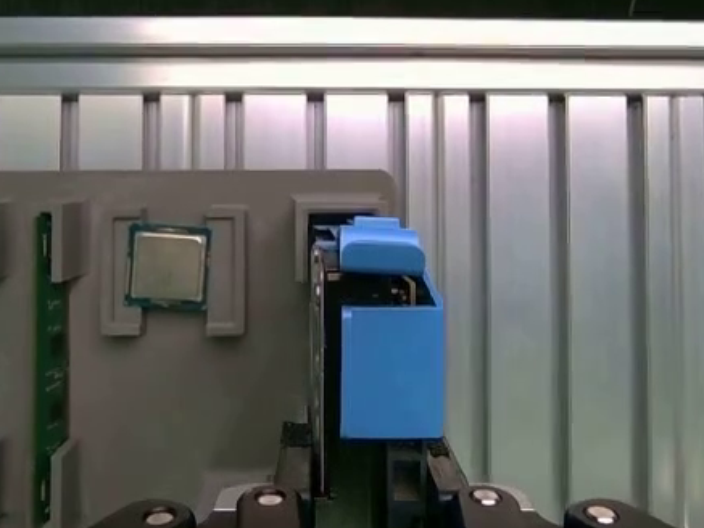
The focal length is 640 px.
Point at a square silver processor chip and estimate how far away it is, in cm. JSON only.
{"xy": [168, 255], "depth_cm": 28.6}
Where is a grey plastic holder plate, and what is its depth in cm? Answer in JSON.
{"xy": [182, 398], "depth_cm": 29.7}
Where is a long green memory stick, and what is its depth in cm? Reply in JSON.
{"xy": [49, 295], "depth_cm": 27.9}
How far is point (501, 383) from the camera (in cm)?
30.9
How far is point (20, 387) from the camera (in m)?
0.294
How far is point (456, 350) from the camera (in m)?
0.308
